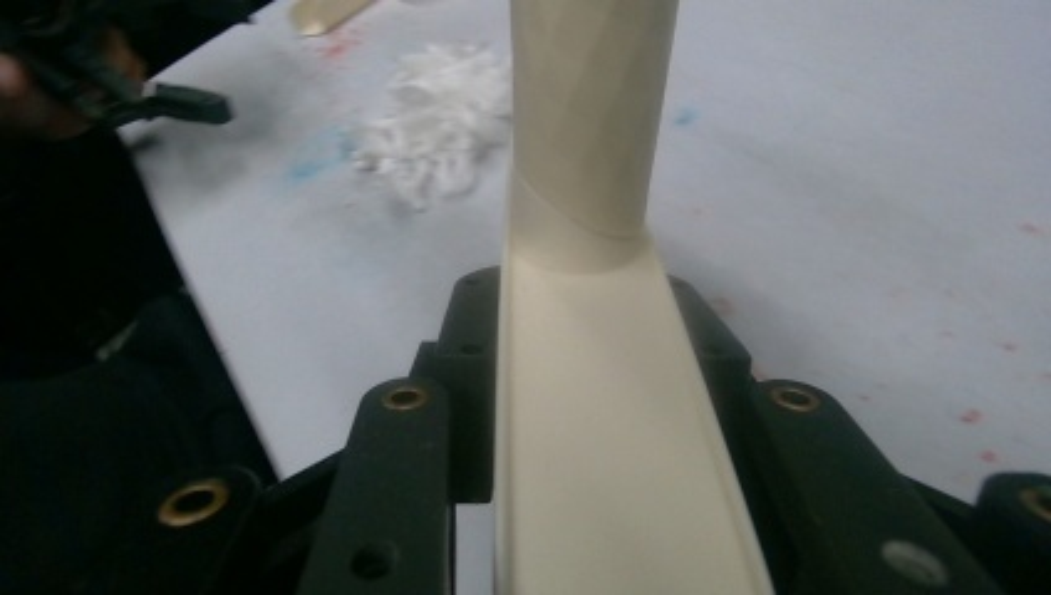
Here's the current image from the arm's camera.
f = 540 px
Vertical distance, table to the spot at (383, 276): 0.0 cm
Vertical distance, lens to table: 16.3 cm
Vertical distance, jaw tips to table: 7.1 cm
